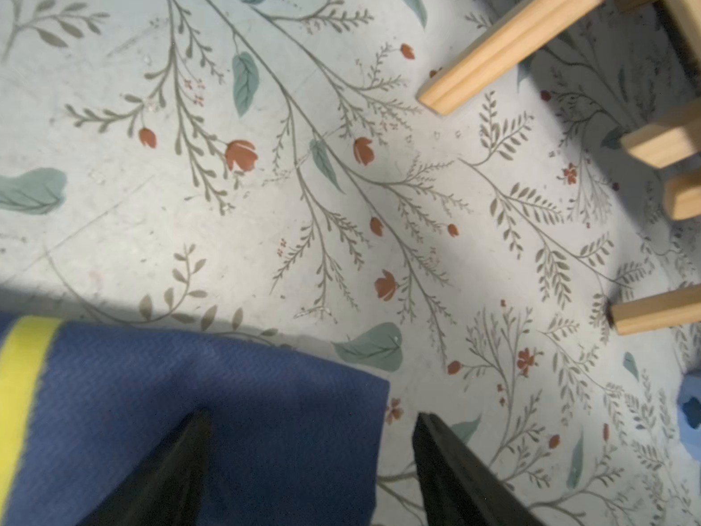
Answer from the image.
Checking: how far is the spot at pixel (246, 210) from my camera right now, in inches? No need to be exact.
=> Approx. 4 inches
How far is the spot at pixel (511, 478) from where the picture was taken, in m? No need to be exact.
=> Approx. 0.16 meters
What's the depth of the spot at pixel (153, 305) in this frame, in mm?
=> Approx. 90 millimeters
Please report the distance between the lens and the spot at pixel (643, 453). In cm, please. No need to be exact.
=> Approx. 22 centimeters
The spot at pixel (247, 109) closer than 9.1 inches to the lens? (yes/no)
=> Yes
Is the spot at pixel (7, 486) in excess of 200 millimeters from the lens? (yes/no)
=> No
